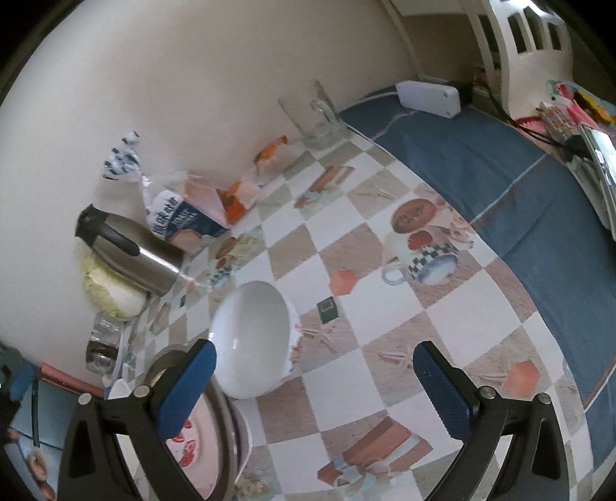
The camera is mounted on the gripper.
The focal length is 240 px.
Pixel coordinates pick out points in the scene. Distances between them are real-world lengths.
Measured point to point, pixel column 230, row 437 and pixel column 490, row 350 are 233 millimetres apart.
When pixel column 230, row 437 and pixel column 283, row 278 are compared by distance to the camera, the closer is pixel column 230, row 437.
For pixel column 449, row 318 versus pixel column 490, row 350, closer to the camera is pixel column 490, row 350.
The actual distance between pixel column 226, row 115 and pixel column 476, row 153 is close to 436 millimetres.
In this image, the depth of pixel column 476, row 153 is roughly 218 millimetres.
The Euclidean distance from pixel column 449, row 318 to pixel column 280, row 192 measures 325 millimetres.
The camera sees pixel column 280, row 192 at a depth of 388 millimetres.
